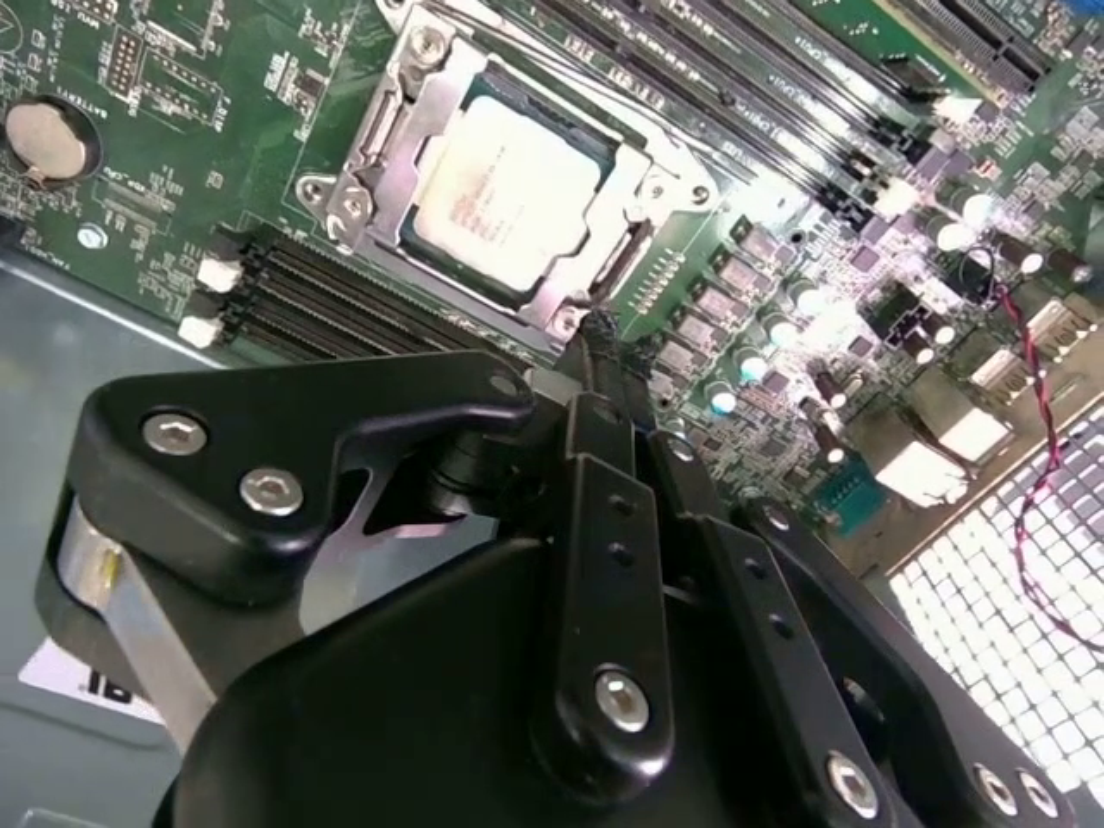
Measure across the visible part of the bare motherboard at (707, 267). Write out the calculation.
True span ≈ 30.3 cm
Endpoints: (57, 267), (1092, 267)
Span in the image = 1092 - 57 = 1035 px
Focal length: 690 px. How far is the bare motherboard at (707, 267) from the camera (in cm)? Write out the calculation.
Distance = focal length · true span / span in the image = 690 · 30.3 / 1035 = 20.2 cm
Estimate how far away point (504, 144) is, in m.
0.18
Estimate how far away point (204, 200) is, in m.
0.20
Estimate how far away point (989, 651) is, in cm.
18.0
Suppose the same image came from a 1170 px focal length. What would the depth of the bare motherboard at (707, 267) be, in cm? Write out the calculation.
Distance = focal length · true span / span in the image = 1170 · 30.3 / 1035 = 34.3 cm
